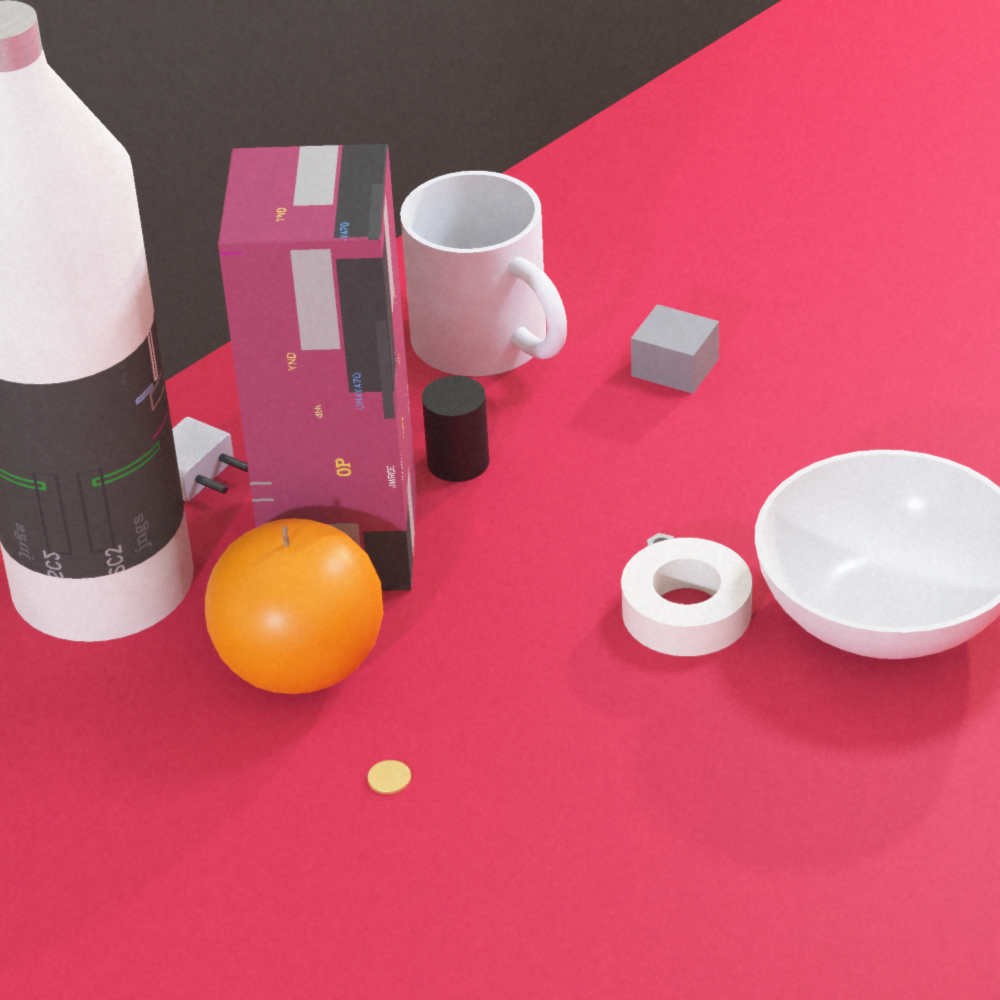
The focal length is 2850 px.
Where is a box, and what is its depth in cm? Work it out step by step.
Position in the image: (322, 344)
Endpoints: (299, 146), (330, 525)
Size in pixels = sqrt((330 - 299)**2 + (525 - 146)**2) = 380 px
Actual size ~ 17.9 cm
Distance = focal length * actual size / size in pixels = 2850 * 17.9 / 380 = 134.2 cm
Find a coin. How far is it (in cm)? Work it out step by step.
Position in the image: (389, 777)
Endpoints: (368, 777), (410, 777)
Size in pixels = 410 - 368 = 42 px
Actual size ~ 1.9 cm
Distance = focal length * actual size / size in pixels = 2850 * 1.9 / 42 = 128.9 cm
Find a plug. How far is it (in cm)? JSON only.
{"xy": [202, 456], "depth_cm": 140.9}
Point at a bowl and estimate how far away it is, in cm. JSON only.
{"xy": [884, 552], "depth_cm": 135.5}
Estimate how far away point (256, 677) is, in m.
1.277
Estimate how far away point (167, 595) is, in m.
1.345
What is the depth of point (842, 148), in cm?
162.0
